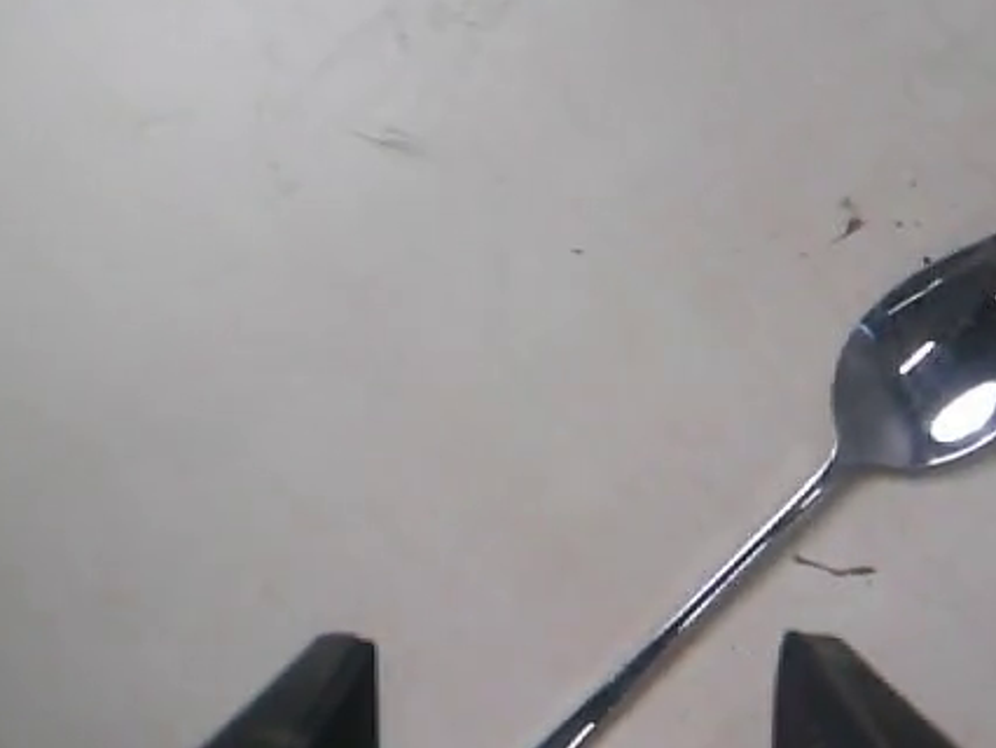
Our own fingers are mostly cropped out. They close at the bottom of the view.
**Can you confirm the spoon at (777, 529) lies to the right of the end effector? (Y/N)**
Y

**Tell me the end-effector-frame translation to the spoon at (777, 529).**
0.046 metres right; 0.046 metres down; 0.139 metres forward

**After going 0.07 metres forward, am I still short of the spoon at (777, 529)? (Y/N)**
Y

